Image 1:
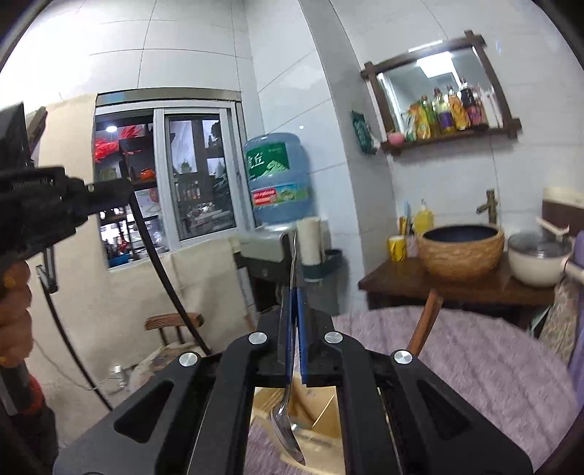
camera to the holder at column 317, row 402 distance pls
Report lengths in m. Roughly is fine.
The holder at column 317, row 402 sits about 0.21 m away.

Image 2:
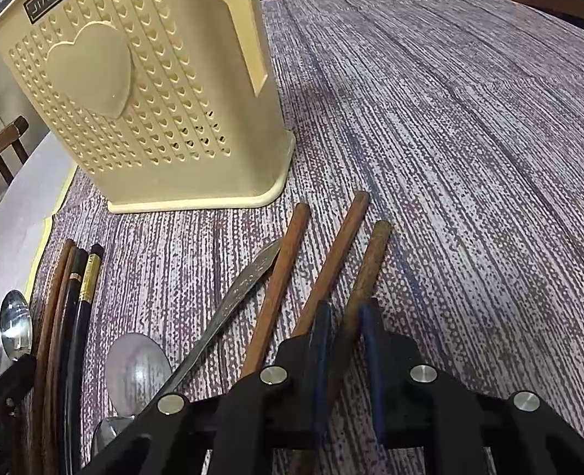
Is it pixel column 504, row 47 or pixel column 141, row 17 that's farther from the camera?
Pixel column 504, row 47 sits farther back.

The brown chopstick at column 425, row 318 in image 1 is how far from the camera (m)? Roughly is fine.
0.16 m, roughly.

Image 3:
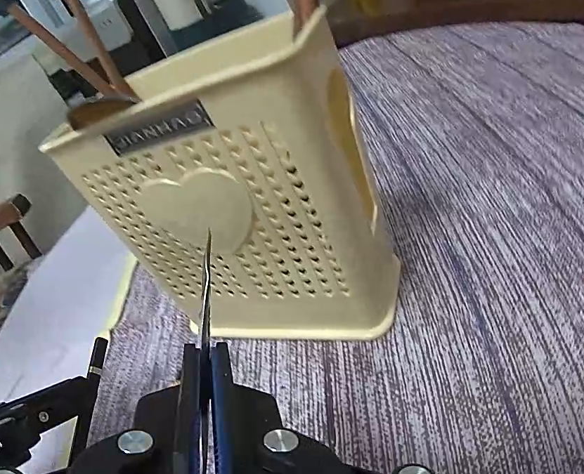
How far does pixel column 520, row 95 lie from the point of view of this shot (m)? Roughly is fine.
I'd say 0.34 m.

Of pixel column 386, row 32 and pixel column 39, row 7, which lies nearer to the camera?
pixel column 386, row 32

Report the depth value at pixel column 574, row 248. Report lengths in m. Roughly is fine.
Pixel column 574, row 248 sits about 0.21 m away.

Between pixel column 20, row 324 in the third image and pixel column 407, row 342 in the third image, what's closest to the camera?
Pixel column 407, row 342 in the third image.

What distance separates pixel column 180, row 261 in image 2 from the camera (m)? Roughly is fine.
It's roughly 0.17 m from the lens.

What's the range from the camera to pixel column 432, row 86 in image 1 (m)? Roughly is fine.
I'd estimate 0.76 m.

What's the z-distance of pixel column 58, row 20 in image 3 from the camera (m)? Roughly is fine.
It's 0.90 m away.

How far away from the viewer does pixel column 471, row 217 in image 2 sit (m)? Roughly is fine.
Estimated at 0.14 m.

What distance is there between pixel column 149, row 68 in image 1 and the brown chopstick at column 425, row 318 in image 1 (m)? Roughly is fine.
roughly 1.35 m

